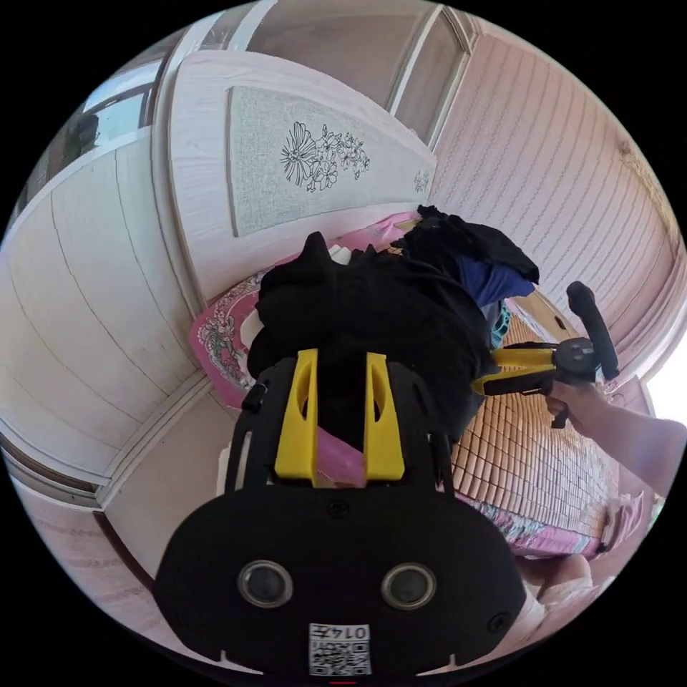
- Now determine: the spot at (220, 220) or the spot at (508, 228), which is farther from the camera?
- the spot at (508, 228)
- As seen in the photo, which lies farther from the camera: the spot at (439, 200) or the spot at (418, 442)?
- the spot at (439, 200)
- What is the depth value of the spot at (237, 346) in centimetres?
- about 37.2 centimeters
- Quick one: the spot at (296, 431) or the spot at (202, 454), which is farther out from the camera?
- the spot at (202, 454)
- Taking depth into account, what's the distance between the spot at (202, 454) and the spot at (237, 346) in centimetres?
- about 75.3 centimeters
